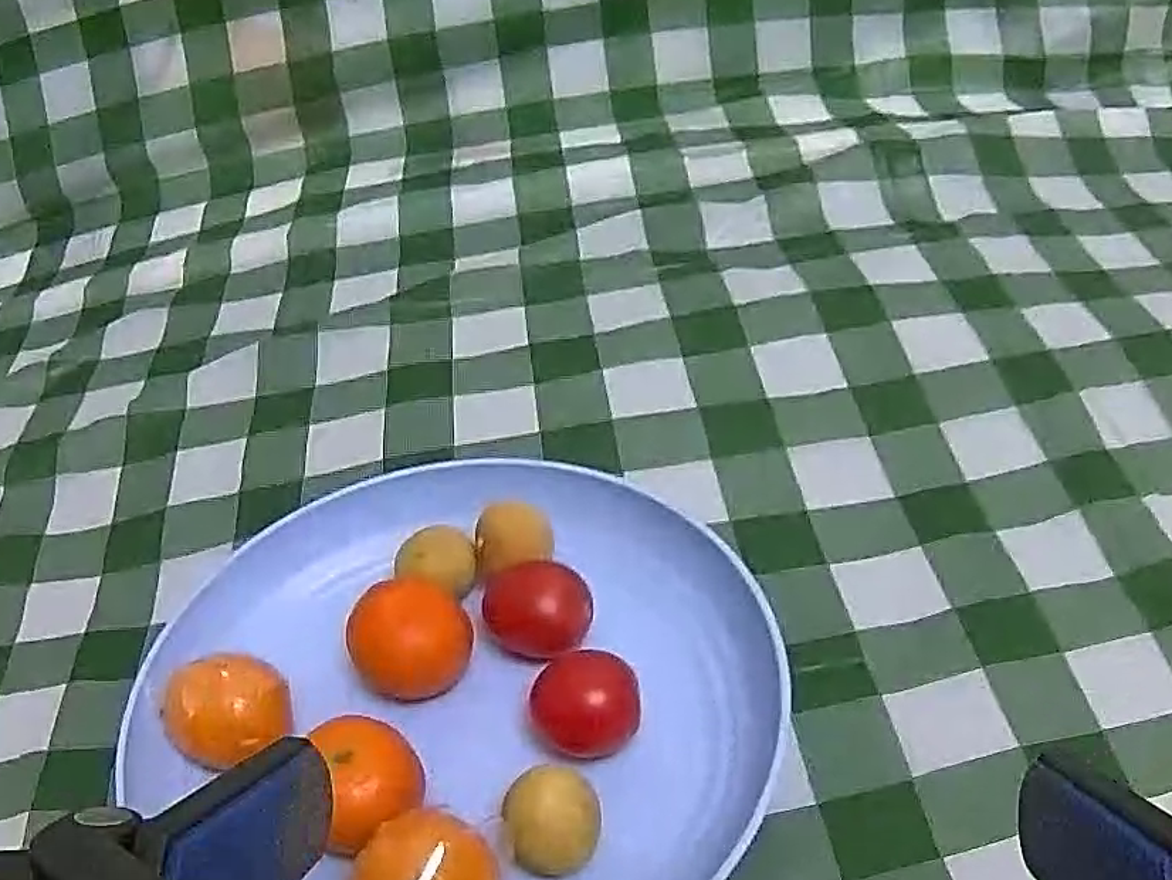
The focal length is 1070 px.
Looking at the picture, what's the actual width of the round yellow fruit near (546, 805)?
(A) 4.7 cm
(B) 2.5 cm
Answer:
(B)
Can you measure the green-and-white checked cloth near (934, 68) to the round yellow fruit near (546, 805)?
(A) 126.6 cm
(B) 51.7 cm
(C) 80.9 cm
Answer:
(B)
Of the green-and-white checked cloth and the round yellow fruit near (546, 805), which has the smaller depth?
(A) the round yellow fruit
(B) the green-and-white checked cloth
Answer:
(A)
